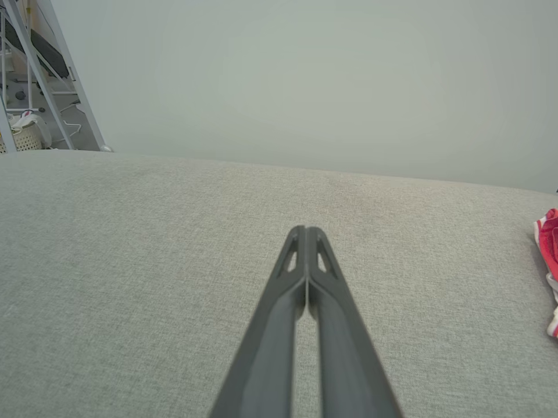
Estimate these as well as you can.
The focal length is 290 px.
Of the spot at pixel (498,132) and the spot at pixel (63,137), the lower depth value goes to the spot at pixel (498,132).
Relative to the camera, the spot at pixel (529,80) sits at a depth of forty-four centimetres.
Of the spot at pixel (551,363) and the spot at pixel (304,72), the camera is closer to the spot at pixel (551,363).
